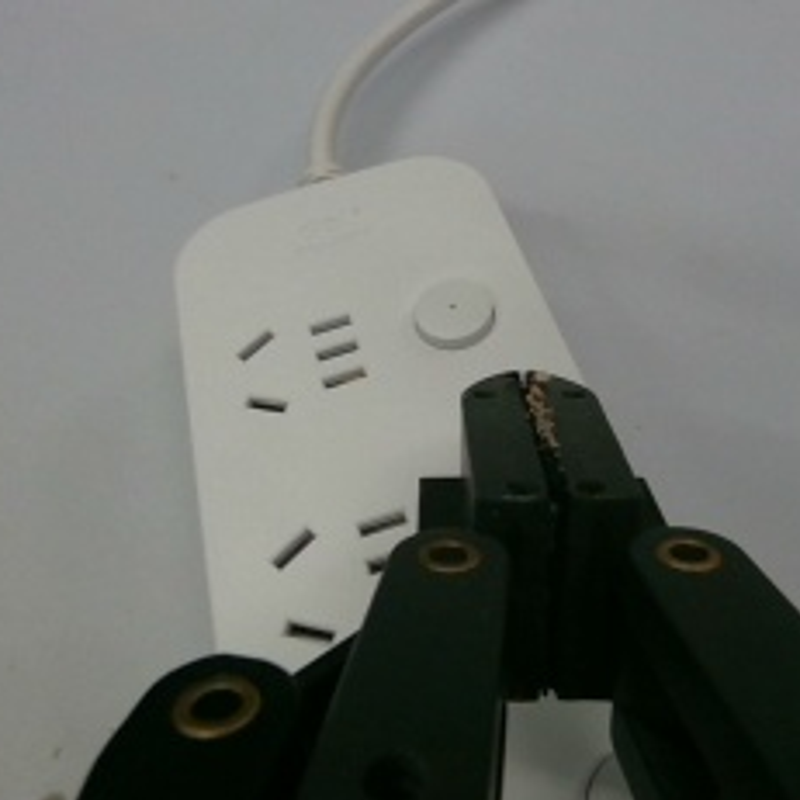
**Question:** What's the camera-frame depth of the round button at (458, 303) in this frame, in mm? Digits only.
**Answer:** 135

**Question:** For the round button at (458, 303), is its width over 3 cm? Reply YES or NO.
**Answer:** NO

